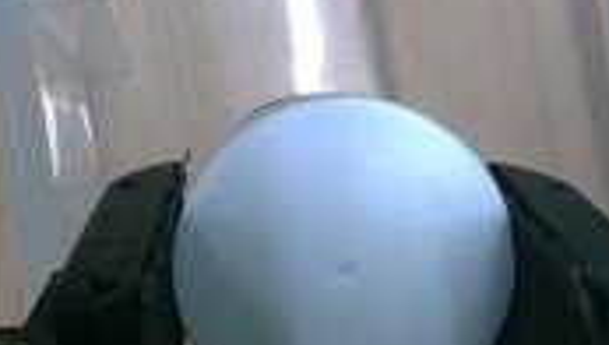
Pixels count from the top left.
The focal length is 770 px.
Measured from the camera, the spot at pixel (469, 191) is 0.09 meters away.
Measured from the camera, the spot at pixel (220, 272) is 0.09 meters away.
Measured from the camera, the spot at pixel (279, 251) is 0.09 meters away.
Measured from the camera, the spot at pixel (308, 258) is 0.09 meters away.
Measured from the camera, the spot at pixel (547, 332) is 0.08 meters away.
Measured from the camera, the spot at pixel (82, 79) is 0.24 meters away.
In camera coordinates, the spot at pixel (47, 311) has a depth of 0.07 meters.
